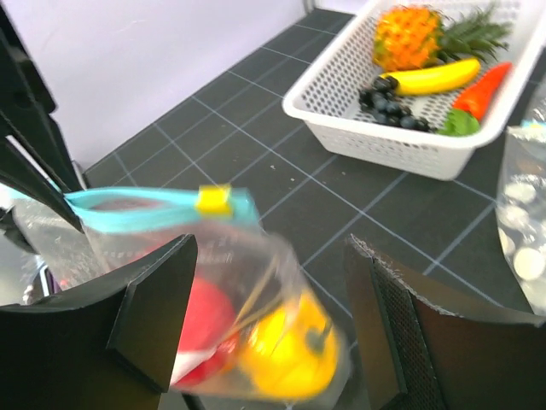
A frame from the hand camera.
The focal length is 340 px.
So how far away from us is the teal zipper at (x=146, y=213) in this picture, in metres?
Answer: 0.156 metres
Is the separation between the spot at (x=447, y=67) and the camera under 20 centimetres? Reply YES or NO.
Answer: NO
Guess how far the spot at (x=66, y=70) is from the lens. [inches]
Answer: 26.1 inches
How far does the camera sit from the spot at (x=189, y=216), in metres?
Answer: 0.147 metres
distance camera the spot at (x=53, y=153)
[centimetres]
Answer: 17.9 centimetres
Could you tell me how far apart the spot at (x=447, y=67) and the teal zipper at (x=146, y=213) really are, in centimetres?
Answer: 51.1 centimetres
